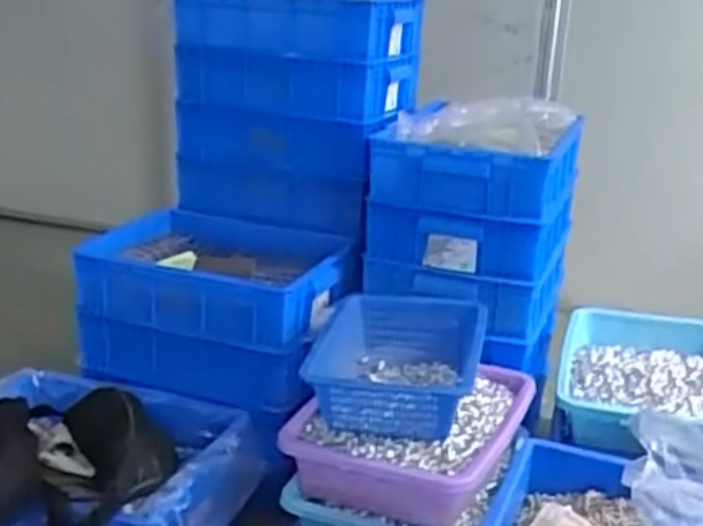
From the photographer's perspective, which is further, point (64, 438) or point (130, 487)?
point (64, 438)

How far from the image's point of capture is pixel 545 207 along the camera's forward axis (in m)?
1.314

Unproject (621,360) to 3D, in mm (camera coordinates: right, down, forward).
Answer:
(463, 167, 1484)

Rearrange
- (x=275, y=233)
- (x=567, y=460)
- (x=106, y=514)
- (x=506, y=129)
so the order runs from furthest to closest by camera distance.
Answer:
(x=275, y=233) > (x=506, y=129) > (x=567, y=460) > (x=106, y=514)

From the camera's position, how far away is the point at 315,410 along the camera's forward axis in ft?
4.121

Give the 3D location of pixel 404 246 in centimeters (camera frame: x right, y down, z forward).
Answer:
(8.9, -2.7, 144.0)

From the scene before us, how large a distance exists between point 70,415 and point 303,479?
15.79 inches

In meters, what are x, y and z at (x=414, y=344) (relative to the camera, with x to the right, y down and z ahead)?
(0.101, 0.131, 1.395)

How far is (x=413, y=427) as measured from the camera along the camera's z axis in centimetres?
115.7

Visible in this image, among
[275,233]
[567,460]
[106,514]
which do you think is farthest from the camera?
[275,233]

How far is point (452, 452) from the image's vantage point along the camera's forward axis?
1153mm

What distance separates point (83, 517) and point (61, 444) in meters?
0.218

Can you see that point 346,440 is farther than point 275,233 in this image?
No

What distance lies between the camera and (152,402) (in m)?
1.418

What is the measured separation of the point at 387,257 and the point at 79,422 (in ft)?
1.820

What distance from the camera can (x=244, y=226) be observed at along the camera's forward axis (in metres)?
1.657

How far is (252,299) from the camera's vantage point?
4.514 feet

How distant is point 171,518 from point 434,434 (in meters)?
0.362

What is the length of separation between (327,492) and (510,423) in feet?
0.928

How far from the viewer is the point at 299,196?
1575mm

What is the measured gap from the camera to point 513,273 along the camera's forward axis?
54.40 inches

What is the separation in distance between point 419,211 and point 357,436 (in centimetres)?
39.9

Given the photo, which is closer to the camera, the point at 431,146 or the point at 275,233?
the point at 431,146
